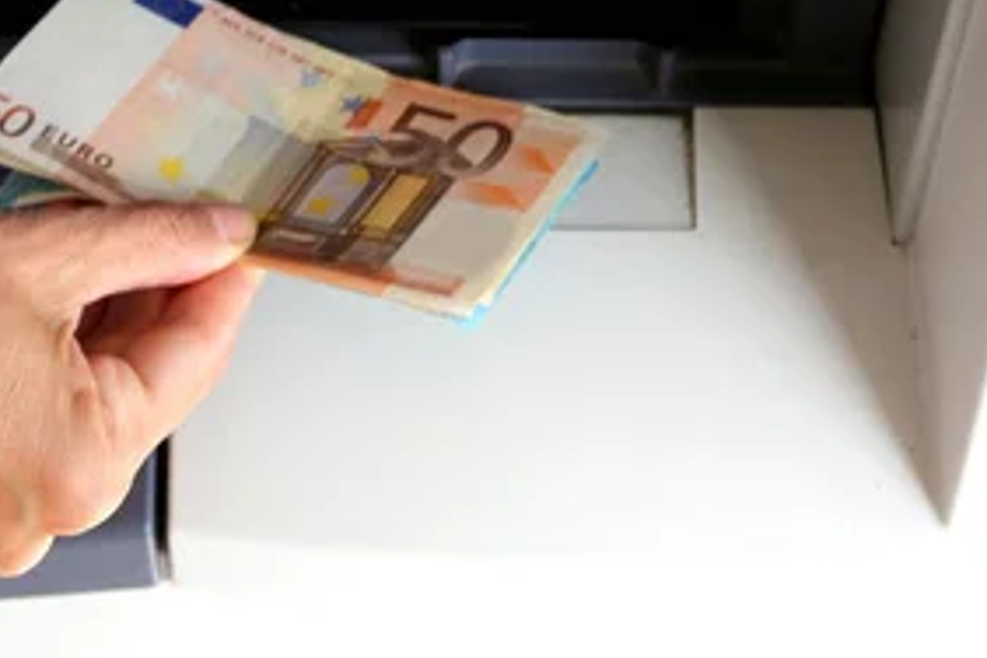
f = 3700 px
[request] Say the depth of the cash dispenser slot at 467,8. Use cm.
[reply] 90.6
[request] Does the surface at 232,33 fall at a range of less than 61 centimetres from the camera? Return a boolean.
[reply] false
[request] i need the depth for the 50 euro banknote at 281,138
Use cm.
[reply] 87.7
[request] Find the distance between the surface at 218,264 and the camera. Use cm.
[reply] 84.8
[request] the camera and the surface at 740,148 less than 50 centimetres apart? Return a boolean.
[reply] false
